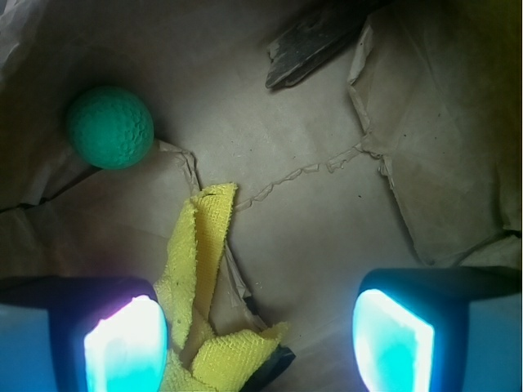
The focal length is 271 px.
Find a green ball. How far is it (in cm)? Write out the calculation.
Location: (111, 127)
Endpoints: (82, 93), (138, 162)
Span in the image = √((138 − 82)² + (162 − 93)²) = 89 px
True span ≈ 3.9 cm
Distance from the camera = focal length × true span ÷ span in the image = 271 × 3.9 ÷ 89 = 11.9 cm
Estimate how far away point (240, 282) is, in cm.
16.2
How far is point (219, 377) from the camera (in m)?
0.124
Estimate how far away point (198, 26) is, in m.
0.127
